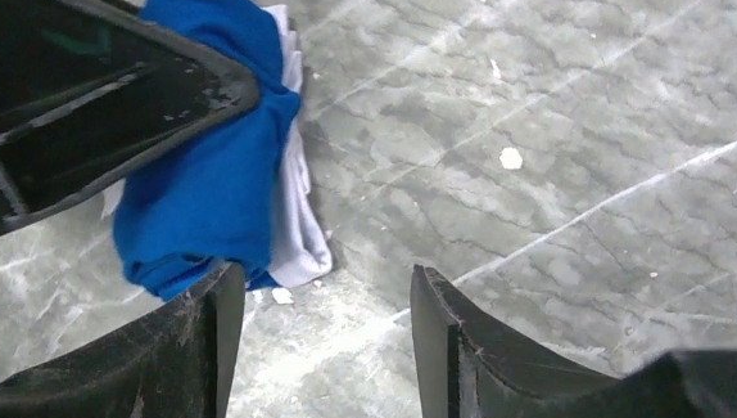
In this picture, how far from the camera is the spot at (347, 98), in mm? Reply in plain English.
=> The spot at (347, 98) sits 200 millimetres from the camera.
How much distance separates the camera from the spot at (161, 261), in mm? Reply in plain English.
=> The spot at (161, 261) sits 171 millimetres from the camera.
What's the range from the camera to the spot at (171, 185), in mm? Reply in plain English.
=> From the lens, the spot at (171, 185) is about 172 millimetres away.
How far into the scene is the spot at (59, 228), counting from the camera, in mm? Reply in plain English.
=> From where the picture was taken, the spot at (59, 228) is about 239 millimetres away.
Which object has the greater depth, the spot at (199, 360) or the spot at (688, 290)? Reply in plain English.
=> Comparing the spot at (688, 290) and the spot at (199, 360), the more distant object is the spot at (688, 290).
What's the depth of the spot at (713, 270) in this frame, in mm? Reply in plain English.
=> The distance from the camera to the spot at (713, 270) is 165 millimetres.
